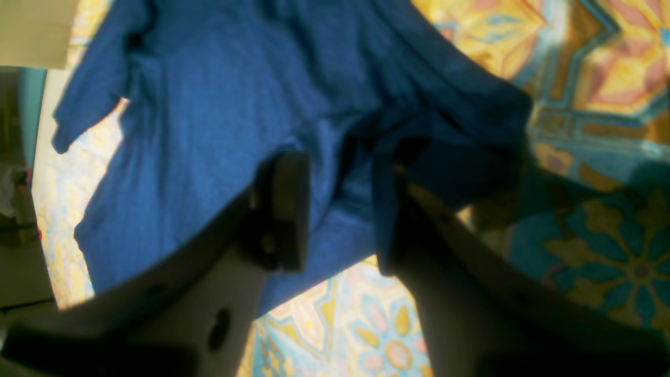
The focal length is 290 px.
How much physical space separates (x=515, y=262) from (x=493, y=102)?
0.247 ft

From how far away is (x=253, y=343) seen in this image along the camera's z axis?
0.262m

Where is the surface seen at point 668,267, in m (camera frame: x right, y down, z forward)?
(0.126, 0.030, 0.106)

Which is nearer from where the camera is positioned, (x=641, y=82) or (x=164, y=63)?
(x=641, y=82)

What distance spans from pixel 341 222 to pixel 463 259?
5.12 inches

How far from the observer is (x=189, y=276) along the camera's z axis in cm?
6.1

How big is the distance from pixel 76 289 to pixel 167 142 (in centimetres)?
56.0

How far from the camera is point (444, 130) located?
13.3 cm

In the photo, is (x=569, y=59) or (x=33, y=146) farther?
(x=33, y=146)

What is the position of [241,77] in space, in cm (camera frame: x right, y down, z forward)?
(-8.0, -9.5, 24.4)

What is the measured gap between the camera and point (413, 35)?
155 millimetres

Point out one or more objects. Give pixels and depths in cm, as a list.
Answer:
- shirt (220, 105): 26.2 cm

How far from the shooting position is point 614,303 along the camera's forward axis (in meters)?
0.116

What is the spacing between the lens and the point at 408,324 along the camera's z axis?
17.1 centimetres

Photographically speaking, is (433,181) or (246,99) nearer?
(433,181)

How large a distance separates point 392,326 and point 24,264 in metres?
2.242

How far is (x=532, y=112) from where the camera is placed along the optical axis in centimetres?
12.8

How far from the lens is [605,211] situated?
115mm
